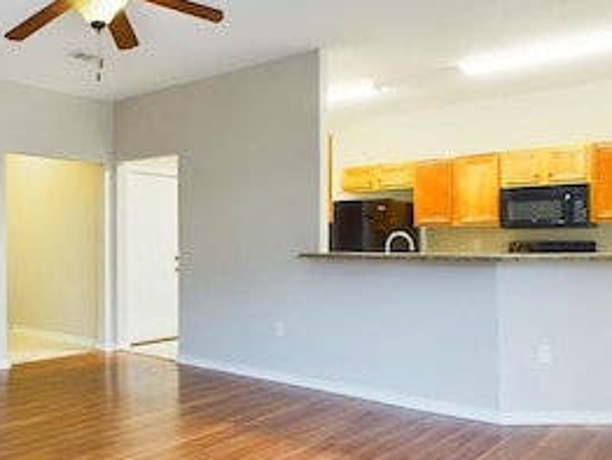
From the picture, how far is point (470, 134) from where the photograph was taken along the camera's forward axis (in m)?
7.62

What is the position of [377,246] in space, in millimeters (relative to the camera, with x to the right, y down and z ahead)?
(588, 152, 6324)

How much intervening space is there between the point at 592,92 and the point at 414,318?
351 centimetres

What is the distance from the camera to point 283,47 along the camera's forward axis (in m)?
5.08

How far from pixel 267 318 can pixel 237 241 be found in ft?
2.41

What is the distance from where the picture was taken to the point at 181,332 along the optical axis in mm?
5984

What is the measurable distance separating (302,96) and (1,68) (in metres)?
2.59

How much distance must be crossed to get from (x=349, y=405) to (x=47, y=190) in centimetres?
448

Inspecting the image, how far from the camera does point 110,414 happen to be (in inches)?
161

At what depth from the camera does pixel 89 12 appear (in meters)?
2.90

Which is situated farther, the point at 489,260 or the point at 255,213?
the point at 255,213

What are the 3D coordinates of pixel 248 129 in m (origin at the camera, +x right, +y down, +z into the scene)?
(-0.55, -0.89, 5.56)

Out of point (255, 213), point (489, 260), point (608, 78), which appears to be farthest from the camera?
point (608, 78)

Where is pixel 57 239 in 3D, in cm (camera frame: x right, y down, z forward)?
(-297, 11, 700)

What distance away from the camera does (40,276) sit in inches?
283

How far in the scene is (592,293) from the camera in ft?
15.3

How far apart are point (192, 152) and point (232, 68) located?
867 mm

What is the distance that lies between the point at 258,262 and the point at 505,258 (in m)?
1.97

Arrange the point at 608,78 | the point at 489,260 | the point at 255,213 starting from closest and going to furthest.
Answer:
the point at 489,260
the point at 255,213
the point at 608,78

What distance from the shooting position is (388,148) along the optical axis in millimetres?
8157

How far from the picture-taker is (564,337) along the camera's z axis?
182 inches

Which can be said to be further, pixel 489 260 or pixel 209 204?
pixel 209 204
